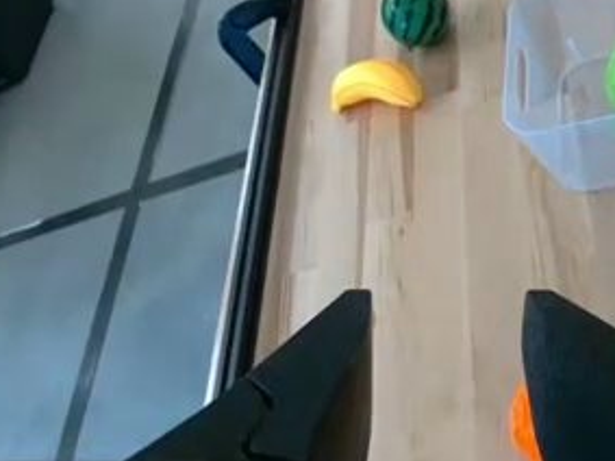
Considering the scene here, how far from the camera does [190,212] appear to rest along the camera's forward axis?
2195 millimetres

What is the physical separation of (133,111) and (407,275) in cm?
234.4

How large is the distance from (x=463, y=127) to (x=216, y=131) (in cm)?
183.8

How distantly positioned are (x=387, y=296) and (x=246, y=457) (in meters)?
0.472

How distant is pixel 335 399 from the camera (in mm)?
73

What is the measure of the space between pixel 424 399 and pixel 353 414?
15.79 inches

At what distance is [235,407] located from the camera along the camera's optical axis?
0.230 ft

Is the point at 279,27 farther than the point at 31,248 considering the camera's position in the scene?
No

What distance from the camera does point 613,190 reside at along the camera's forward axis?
1.497 feet

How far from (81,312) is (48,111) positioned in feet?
3.936

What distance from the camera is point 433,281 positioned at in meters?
0.510

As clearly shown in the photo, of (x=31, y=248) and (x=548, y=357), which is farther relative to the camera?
(x=31, y=248)

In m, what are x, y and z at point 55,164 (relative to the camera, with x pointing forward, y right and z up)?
(2.831, -0.954, 0.258)

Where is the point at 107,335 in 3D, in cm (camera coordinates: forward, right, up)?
(212.2, -56.4, -30.1)

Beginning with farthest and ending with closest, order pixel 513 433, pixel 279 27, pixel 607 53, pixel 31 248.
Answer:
pixel 31 248
pixel 279 27
pixel 607 53
pixel 513 433

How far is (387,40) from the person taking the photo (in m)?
0.676

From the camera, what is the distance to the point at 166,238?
220.2 centimetres

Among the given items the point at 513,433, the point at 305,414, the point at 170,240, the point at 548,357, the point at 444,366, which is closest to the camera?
the point at 305,414

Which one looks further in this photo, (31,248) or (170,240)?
(31,248)

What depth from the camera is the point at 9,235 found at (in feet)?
9.012

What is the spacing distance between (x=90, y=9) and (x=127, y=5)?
11.51 inches

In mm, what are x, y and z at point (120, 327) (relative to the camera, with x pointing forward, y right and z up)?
(2106, -524, -274)

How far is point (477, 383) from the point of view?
450 millimetres
